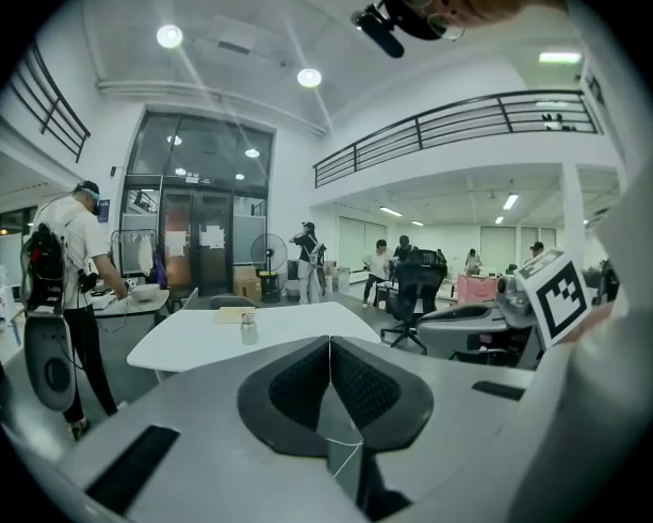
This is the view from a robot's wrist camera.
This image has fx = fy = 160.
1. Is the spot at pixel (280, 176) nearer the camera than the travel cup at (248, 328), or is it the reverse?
travel cup at (248, 328)
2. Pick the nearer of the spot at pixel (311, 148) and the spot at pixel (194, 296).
spot at pixel (194, 296)
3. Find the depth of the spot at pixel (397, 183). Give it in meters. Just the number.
2.63
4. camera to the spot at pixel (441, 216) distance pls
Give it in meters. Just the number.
3.87
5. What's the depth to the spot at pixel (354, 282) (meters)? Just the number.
5.16
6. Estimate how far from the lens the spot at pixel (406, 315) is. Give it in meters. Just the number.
1.57
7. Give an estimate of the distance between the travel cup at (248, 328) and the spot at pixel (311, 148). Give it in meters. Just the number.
5.09
